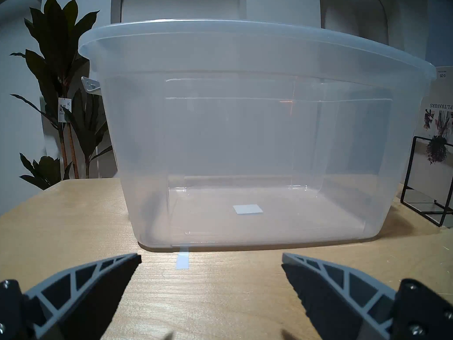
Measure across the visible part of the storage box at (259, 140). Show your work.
Physical size ≈ 22.5 cm
Edges: (256, 22), (262, 244)
Size in pixels = √((262 - 256)² + (244 - 22)²) = 222 px
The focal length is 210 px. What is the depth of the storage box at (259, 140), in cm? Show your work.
Depth = focal length · physical size / size in pixels = 210 · 22.5 / 222 = 21.3 cm
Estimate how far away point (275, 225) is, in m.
0.248
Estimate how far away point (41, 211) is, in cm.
35.2
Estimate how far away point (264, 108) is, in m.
0.189
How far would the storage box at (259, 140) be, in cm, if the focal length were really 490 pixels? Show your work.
Depth = focal length · physical size / size in pixels = 490 · 22.5 / 222 = 49.7 cm
